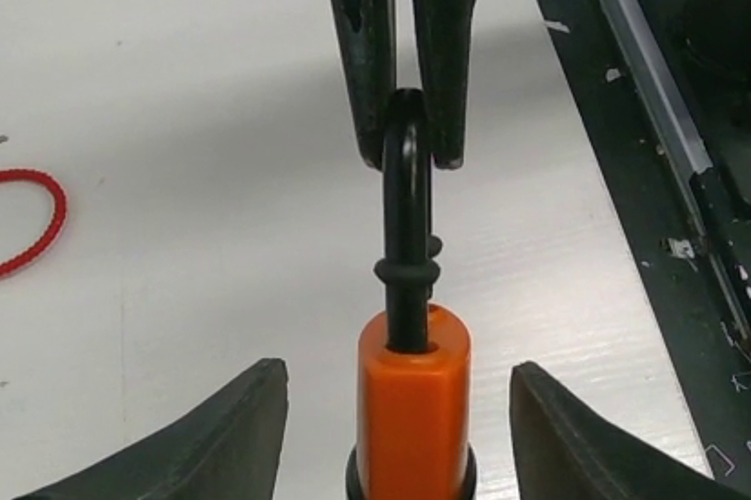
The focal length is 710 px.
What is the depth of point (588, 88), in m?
0.394
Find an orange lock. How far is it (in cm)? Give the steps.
Position in the image: (413, 395)
Endpoints: (359, 411), (468, 413)
Size in pixels = √((468 − 359)² + (413 − 411)²) = 109 px
Actual size ≈ 1.8 cm
Distance from the camera = focal length × actual size ÷ size in pixels = 710 × 1.8 ÷ 109 = 11.7 cm
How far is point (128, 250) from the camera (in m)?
0.343
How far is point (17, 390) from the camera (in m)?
0.314
